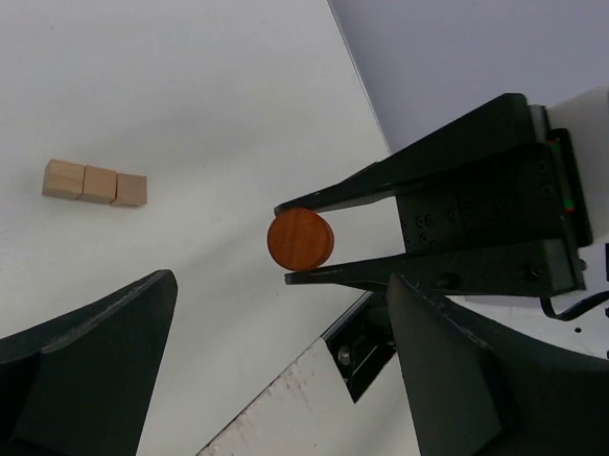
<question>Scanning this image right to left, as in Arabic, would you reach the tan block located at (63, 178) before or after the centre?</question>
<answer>after</answer>
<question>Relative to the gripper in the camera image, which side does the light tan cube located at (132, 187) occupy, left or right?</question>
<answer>left</answer>
